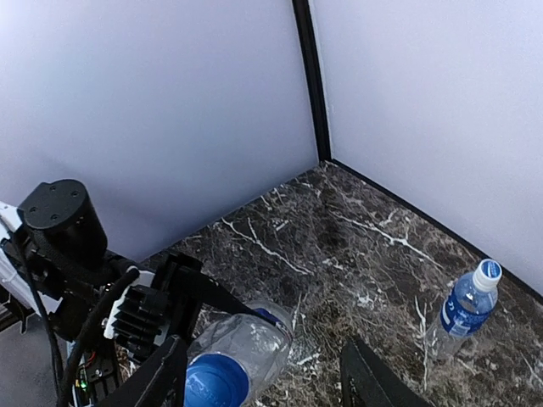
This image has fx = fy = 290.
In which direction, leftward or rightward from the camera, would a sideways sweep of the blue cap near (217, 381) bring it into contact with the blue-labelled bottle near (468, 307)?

rightward

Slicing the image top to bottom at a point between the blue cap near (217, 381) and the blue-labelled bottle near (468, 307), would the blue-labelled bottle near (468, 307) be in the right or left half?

right

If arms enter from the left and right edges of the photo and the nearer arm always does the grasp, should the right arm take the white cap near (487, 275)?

yes

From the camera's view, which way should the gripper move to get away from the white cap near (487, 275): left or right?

left

